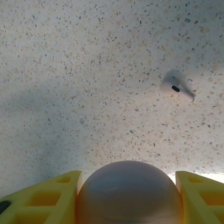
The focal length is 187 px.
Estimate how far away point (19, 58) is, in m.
0.277
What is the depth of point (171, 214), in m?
0.079
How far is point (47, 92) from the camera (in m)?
0.264
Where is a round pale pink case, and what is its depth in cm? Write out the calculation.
Pixel: (129, 183)
Opposite edges: (79, 192), (178, 192)
Span in pixels = 178 - 79 = 99 px
Actual span ~ 4.4 cm
Distance from the camera = focal length * actual span / span in pixels = 187 * 4.4 / 99 = 8.3 cm
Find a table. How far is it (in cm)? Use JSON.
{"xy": [69, 67], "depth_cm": 23.5}
